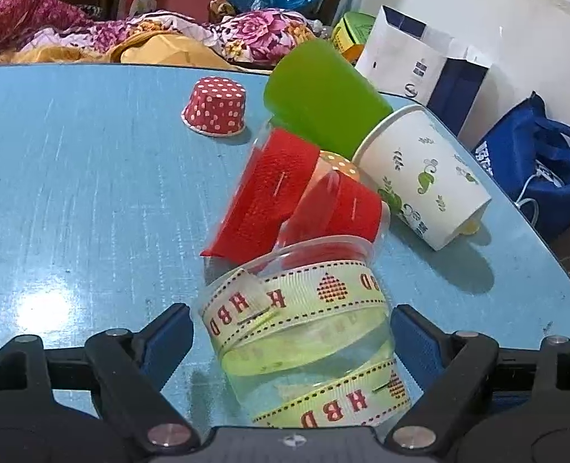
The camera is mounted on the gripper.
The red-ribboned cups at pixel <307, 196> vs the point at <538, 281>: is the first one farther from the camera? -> nope
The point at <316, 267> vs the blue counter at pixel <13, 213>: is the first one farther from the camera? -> nope
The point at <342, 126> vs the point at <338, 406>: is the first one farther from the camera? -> yep
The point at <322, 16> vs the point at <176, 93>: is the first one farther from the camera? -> yep
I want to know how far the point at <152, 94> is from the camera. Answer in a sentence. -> Its depth is about 31.3 centimeters.
